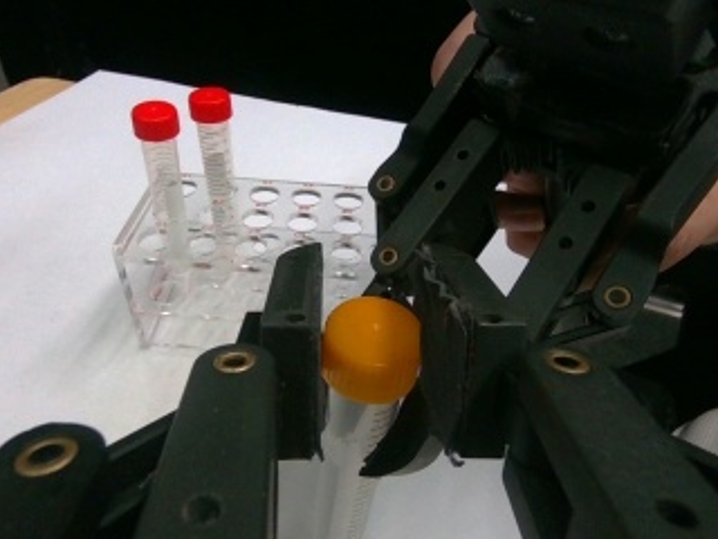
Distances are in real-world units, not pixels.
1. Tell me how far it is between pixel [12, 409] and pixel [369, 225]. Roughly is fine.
208 mm
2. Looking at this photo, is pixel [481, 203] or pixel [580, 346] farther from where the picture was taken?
pixel [481, 203]
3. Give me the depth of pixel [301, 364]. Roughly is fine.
77 mm
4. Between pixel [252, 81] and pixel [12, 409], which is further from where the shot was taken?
pixel [252, 81]
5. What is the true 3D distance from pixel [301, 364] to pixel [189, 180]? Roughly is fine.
230 mm
